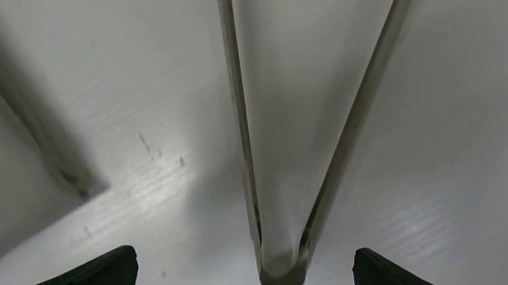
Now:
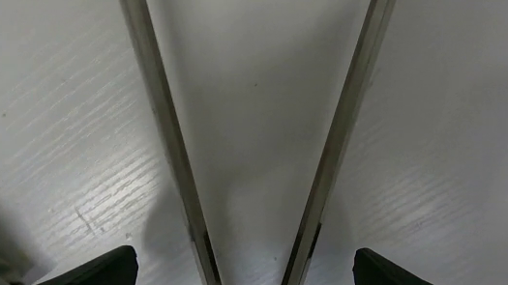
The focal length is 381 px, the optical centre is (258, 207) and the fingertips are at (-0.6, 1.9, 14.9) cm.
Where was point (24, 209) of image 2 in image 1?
[96, 130]
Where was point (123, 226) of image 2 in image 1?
[179, 151]
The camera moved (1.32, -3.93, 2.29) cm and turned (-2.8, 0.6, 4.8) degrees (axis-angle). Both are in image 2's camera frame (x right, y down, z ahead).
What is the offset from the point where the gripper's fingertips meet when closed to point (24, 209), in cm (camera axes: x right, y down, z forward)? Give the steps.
Same point in image 1: (96, 130)
Lens distortion: small
Corrected for the turn = (96, 130) rotated by (2.8, -0.6, -4.8) degrees = (83, 124)
Disparity in y = 124 - 209 = -85 px
Pixels from centre = 124 - 207 = -83 px
Depth = (focal length * move down - pixels from centre * move ahead) / disparity = (381 * (-3.93) - (-83) * 2.29) / (-85) = (-1497.33 - (-190.07)) / (-85) = -1307.26 / (-85) = 15.4 cm
Right of the camera = (x - centre x) * depth / focal length = (24 - 258) * 15.4 / 381 = -9.5 cm
Down from the camera = (y - centre y) * depth / focal length = (209 - 207) * 15.4 / 381 = 0.1 cm
From the fingertips = (right, down, depth) - fingertips = (-9.5, 0.1, 15.4) - (-0.6, 1.9, 14.9) = (-8.9, -1.8, 0.5) cm
Would closing now pinch that exact spot? no
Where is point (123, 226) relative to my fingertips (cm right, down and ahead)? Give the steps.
Same point in image 1: (179, 151)
Lens distortion: small
Corrected for the turn = (179, 151) rotated by (2.8, -0.6, -4.8) degrees = (169, 139)
Disparity in y = 139 - 226 = -87 px
Pixels from centre = 139 - 207 = -68 px
Depth = (focal length * move down - pixels from centre * move ahead) / disparity = (381 * (-3.93) - (-68) * 2.29) / (-87) = (-1497.33 - (-155.72)) / (-87) = -1341.61 / (-87) = 15.4 cm
Right of the camera = (x - centre x) * depth / focal length = (123 - 258) * 15.4 / 381 = -5.5 cm
Down from the camera = (y - centre y) * depth / focal length = (226 - 207) * 15.4 / 381 = 0.8 cm
From the fingertips = (right, down, depth) - fingertips = (-5.5, 0.8, 15.4) - (-0.6, 1.9, 14.9) = (-4.9, -1.1, 0.5) cm
Would closing now pinch that exact spot? maybe
